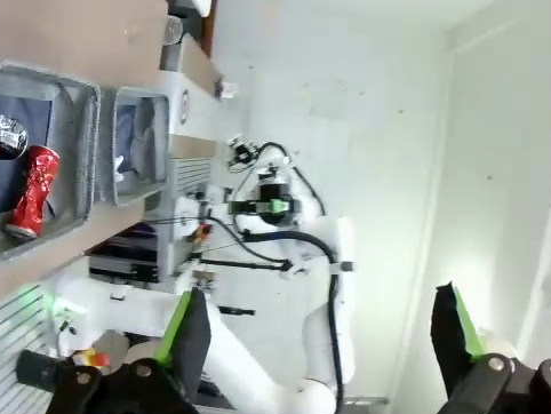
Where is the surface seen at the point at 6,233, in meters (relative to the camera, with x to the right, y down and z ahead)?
(-0.365, 0.040, 0.480)

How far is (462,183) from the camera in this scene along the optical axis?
3.01 meters

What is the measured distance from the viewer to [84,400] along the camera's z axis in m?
0.09

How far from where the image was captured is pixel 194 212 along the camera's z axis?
6.960 feet

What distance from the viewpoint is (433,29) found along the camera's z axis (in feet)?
10.88

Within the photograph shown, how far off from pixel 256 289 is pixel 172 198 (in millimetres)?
1900

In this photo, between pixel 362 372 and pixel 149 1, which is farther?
pixel 362 372

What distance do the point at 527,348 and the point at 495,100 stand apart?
1.68 meters

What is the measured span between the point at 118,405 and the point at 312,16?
3680mm

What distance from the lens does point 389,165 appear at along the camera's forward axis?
3.52 metres

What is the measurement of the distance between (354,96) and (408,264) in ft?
5.22

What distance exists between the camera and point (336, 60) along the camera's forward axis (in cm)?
338.9

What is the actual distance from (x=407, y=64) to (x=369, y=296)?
2.13m

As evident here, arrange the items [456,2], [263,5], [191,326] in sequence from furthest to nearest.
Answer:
1. [263,5]
2. [456,2]
3. [191,326]

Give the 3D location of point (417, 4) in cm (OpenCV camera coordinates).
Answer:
(113.2, -162.6, 291.7)

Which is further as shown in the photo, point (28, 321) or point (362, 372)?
point (362, 372)

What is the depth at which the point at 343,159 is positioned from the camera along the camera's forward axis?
3519 mm

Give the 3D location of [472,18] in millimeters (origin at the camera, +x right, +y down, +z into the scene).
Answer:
(1603, -1532, 2879)

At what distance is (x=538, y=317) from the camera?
1.86m

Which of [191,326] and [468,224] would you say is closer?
[191,326]

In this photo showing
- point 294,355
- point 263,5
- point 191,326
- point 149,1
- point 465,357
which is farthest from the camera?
point 294,355

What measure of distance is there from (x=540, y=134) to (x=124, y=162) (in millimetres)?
2212

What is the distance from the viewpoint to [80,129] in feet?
1.96
